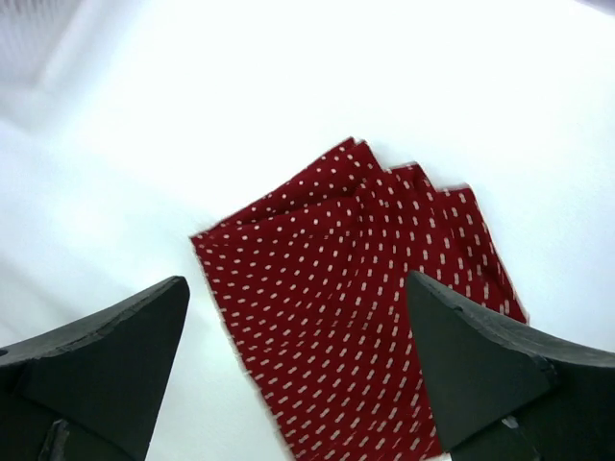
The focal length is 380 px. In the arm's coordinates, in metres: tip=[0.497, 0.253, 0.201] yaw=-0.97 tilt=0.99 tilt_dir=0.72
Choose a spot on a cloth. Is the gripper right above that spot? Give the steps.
Cloth: at (308, 266)
Going straight down, the gripper lands at: (340, 277)
Offset right in the picture ≈ -0.024 m
Offset up in the picture ≈ 0.009 m
Picture right, in the arm's axes = (cos(yaw), sin(yaw)) = (cos(-0.97), sin(-0.97)) = (0.565, -0.825)
Picture up, in the arm's axes = (-sin(yaw), cos(yaw)) = (0.825, 0.565)
Move = offset right × picture right + offset up × picture up = -0.024 × (0.565, -0.825) + 0.009 × (0.825, 0.565) = (-0.006, 0.025) m
Target = tip + move = (0.497, 0.253) + (-0.006, 0.025) = (0.491, 0.278) m
Length of the move = √((-0.006)² + 0.025²) = 0.026 m
Lined up (within 0.02 m)? 0.026 ≥ 0.02, so no
